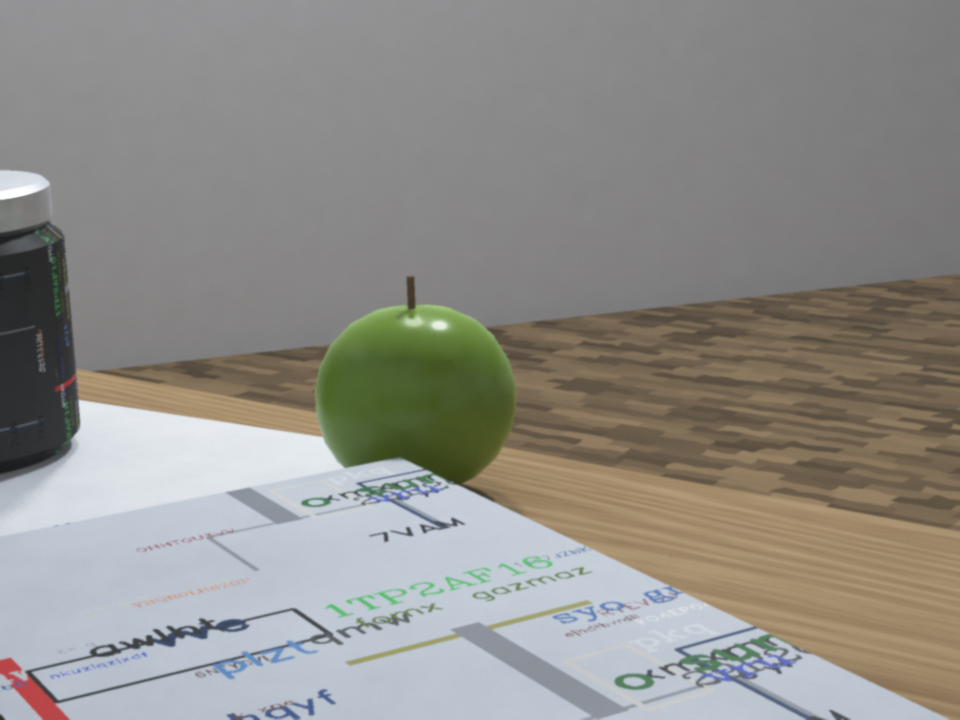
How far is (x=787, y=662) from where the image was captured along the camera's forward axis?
15.66 inches

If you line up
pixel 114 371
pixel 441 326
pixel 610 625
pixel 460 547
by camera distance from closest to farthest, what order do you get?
1. pixel 610 625
2. pixel 460 547
3. pixel 441 326
4. pixel 114 371

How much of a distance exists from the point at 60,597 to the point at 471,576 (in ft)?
0.325

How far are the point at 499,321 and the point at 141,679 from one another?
3276 millimetres

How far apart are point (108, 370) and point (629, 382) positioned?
95.7 cm

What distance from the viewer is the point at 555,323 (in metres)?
3.673

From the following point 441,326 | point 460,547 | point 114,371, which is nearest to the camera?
point 460,547

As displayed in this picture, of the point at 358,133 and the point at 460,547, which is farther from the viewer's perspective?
the point at 358,133

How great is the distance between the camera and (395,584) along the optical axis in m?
0.452

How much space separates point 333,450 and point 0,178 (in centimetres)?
16.5

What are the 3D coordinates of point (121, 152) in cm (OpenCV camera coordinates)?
(-64.1, -37.1, 335.1)

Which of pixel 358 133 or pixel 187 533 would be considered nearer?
pixel 187 533

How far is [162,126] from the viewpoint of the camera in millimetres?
3367

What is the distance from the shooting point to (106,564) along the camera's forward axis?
0.473 metres

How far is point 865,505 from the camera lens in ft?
8.235

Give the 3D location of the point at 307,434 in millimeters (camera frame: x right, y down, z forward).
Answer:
(-63, 27, 680)

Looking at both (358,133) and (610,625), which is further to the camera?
(358,133)

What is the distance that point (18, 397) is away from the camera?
0.628 m

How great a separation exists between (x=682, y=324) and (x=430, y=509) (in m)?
3.145

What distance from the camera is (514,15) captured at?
3.551 meters

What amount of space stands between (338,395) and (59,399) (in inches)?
4.84

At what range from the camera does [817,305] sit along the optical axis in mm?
3752

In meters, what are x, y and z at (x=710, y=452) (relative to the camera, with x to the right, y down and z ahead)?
(0.341, 0.137, 2.777)
